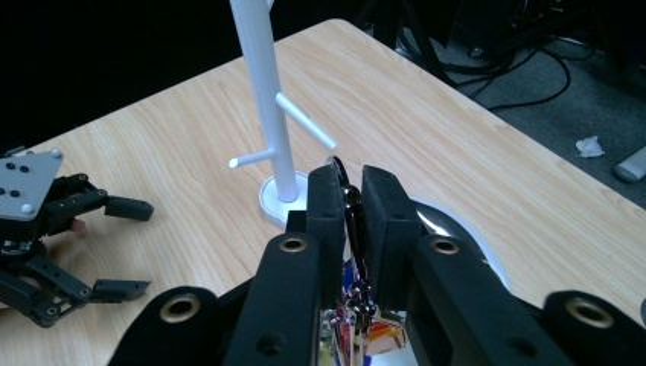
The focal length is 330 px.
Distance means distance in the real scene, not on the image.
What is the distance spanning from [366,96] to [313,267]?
0.39m

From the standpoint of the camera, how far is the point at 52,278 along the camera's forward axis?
0.24 meters

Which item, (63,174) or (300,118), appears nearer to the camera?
(300,118)

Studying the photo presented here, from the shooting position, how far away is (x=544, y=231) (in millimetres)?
302

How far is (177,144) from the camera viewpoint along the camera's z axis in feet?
1.31

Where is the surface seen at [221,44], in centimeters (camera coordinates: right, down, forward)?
(-29.0, -39.7, 95.1)

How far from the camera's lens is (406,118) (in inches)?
15.73

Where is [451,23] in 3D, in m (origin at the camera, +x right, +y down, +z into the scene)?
(0.522, -0.641, 1.328)

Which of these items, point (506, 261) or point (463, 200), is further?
point (463, 200)

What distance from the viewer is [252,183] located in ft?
1.17

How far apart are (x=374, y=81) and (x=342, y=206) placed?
1.283 ft

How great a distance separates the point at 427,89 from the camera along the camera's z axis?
0.43m

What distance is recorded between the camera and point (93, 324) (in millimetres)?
280

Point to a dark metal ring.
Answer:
[349,209]

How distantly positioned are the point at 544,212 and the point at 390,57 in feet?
0.94

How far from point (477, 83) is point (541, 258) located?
129.9 centimetres

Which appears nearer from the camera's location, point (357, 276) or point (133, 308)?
point (357, 276)

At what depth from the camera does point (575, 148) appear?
116.8 centimetres
